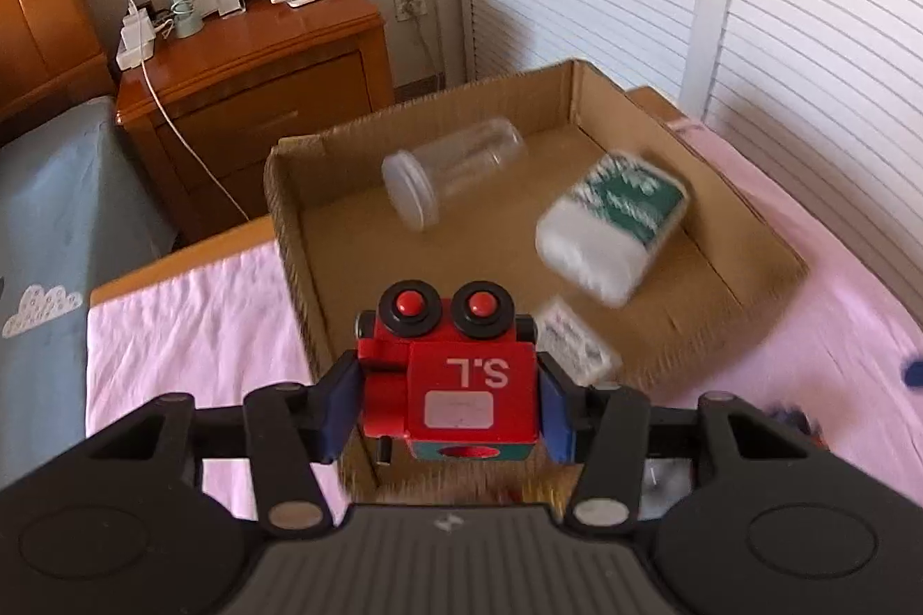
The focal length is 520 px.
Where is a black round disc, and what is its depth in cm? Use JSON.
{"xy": [475, 326], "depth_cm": 14.2}
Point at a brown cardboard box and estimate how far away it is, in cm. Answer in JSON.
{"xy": [723, 278], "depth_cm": 30.2}
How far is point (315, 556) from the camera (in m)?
0.05
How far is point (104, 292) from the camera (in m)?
0.36
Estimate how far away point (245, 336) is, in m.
0.32
